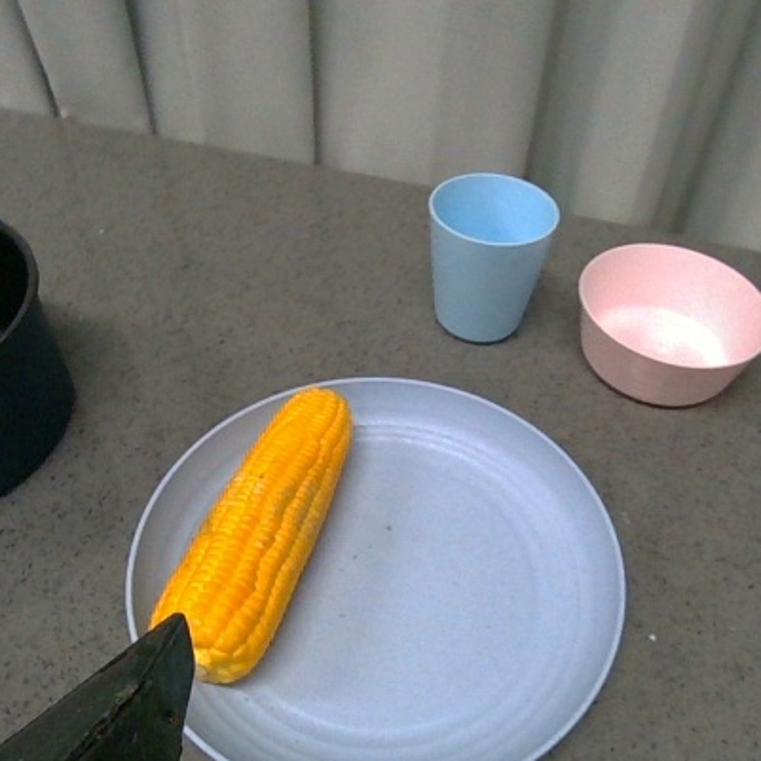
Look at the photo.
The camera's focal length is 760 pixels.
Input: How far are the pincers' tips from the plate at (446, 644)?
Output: 24.9 cm.
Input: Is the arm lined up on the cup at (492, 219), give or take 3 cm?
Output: No.
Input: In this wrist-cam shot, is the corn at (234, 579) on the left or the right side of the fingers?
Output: Left.
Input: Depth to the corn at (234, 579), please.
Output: 30.2 cm.
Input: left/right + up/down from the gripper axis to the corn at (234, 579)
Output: 8.6 cm to the left / 12.2 cm down.
